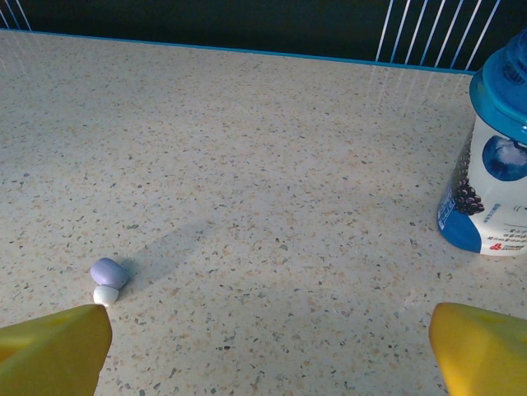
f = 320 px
If a spotlight sweeping sideways lit the purple-and-white earbud at (107, 276) first and then the blue-lidded cup at (493, 165), which way was it moving, right or left?
Answer:
right
From the camera's view, which way would the purple-and-white earbud at (107, 276) have to be slid to move it toward the gripper, right or left?
Answer:
right
If you crop this photo from the bottom edge upward, is the purple-and-white earbud at (107, 276) the last of the two to be cut away, compared with the blue-lidded cup at (493, 165)?
Answer:
no
Suppose a hand presses on the camera-view right side of the blue-lidded cup at (493, 165) and shoves it sideways; will the blue-lidded cup at (493, 165) go away from the gripper or toward the gripper?
Answer:
toward the gripper
